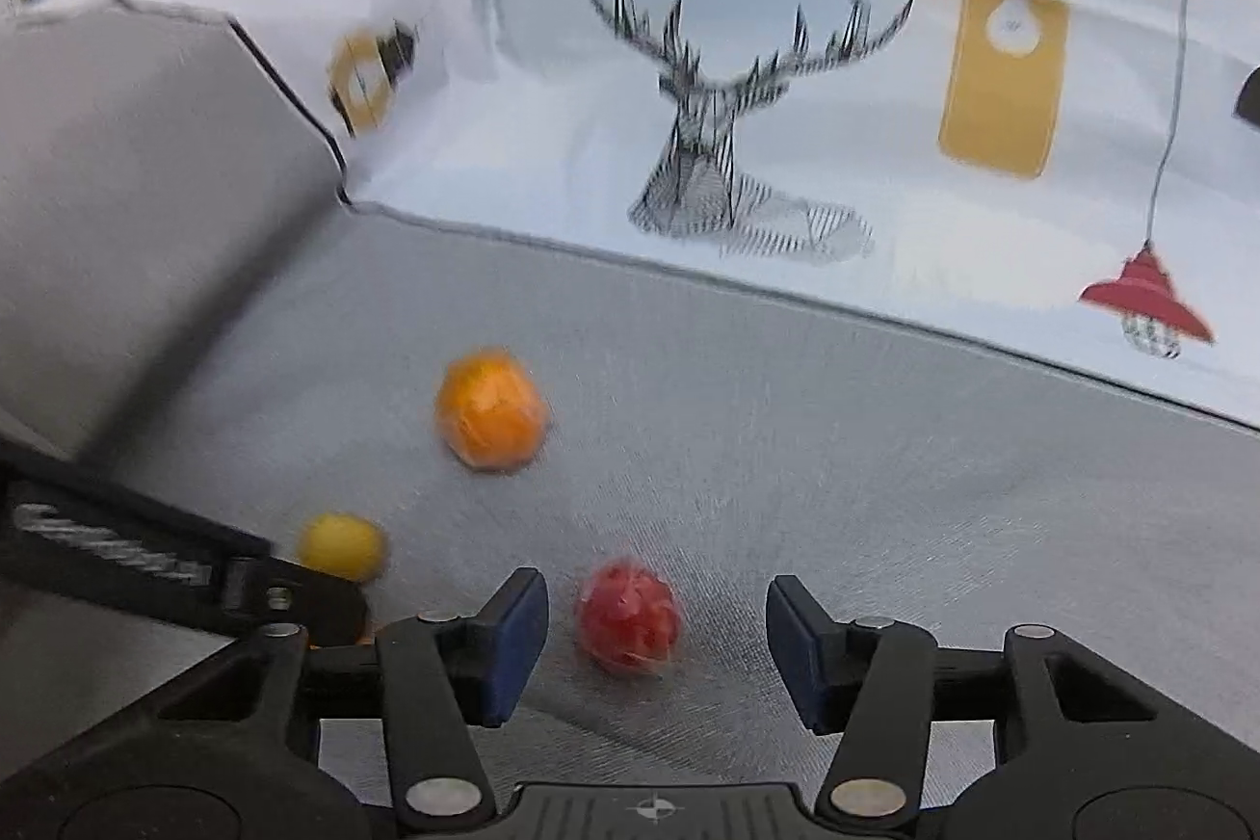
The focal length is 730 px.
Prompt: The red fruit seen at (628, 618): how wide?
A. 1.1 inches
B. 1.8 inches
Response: A

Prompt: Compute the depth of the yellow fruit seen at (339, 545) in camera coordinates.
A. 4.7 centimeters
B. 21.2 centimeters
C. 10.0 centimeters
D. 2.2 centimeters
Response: B

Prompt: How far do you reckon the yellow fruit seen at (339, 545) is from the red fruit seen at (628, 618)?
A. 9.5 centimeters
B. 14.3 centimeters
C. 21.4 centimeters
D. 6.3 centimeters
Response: A

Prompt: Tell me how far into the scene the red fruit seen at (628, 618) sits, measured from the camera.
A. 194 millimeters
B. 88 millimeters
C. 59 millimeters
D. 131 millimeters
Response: A

